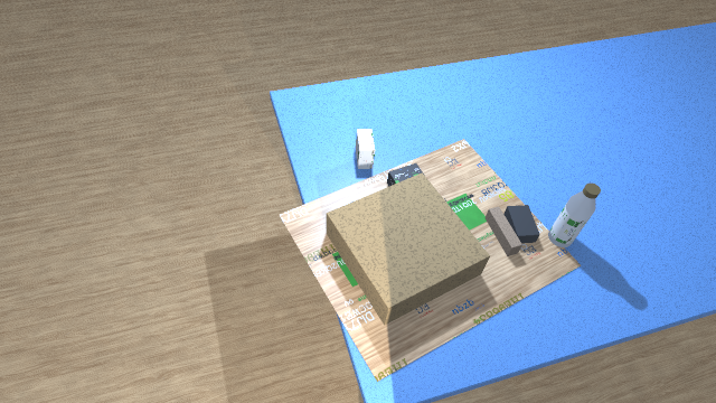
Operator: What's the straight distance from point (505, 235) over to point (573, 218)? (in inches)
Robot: 5.5
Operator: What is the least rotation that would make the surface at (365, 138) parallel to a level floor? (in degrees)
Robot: 1
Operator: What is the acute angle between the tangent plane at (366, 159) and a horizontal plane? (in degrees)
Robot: 90
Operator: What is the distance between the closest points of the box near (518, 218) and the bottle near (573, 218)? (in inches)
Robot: 1.4
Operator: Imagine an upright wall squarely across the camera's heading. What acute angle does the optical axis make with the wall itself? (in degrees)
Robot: 37
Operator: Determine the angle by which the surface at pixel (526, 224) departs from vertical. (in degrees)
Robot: 90
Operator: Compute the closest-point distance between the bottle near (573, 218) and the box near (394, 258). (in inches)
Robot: 7.5
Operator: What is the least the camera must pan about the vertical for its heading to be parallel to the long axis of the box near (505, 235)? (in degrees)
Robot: 24
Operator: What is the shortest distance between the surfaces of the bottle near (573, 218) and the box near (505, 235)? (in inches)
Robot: 3.5
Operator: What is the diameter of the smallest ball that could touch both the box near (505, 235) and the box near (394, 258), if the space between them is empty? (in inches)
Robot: 3.1
